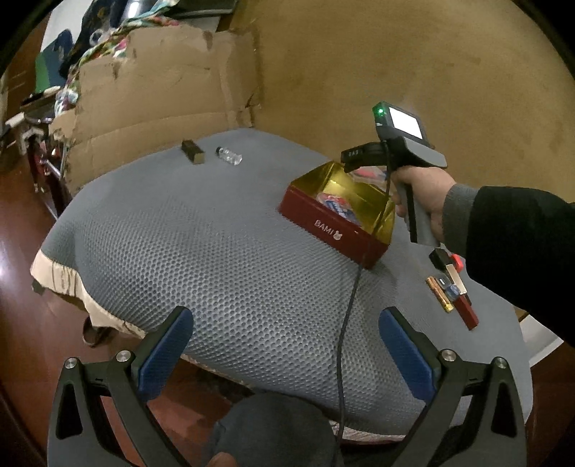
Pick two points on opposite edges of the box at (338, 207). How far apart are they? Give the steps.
Physical span ≈ 18.2 cm
Edge pixels: (295, 179), (390, 240)
Apparent span = sqrt((390 - 295)^2 + (240 - 179)^2) = 113 px
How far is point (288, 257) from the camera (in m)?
0.291
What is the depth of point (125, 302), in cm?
18.1
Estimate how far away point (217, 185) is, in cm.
35.0
